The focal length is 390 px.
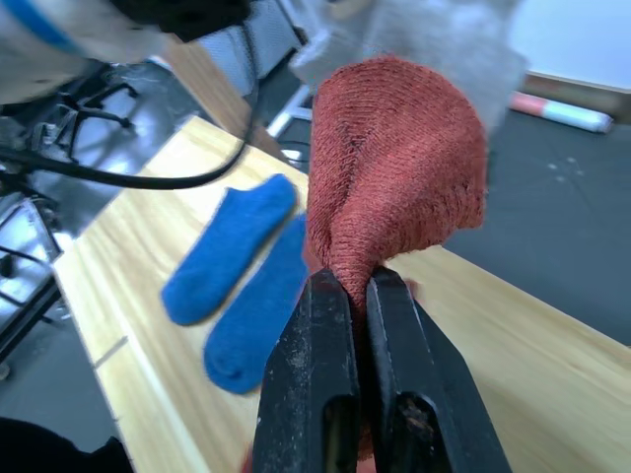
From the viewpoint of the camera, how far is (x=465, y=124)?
0.103m

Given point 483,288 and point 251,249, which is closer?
point 483,288

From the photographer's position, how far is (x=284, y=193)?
0.397 meters

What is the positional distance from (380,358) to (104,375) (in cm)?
41.5

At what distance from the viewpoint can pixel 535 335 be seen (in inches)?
9.36

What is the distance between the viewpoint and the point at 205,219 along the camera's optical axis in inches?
17.65

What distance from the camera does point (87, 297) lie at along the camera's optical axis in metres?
0.475

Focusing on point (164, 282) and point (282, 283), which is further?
point (164, 282)

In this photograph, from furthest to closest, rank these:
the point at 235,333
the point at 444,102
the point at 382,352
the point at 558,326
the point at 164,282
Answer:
the point at 164,282
the point at 235,333
the point at 558,326
the point at 444,102
the point at 382,352

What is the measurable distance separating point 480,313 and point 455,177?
0.623ft

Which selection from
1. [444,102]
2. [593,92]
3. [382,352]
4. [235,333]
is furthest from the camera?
[593,92]

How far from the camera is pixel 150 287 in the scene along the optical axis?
0.431m

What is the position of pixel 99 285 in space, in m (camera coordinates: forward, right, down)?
(0.477, -0.272, 0.066)

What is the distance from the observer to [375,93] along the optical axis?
0.339ft

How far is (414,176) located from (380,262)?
2.3 centimetres

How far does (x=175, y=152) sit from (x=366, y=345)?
0.550 metres

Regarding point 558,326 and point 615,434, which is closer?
point 615,434

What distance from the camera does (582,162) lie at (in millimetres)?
933

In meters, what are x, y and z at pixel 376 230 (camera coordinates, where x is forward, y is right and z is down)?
(0.089, 0.014, -0.001)

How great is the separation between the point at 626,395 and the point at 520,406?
53mm

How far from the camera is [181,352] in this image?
360mm

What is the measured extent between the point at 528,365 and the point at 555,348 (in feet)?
0.062

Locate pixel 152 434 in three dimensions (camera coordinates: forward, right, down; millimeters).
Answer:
(326, -140, 173)
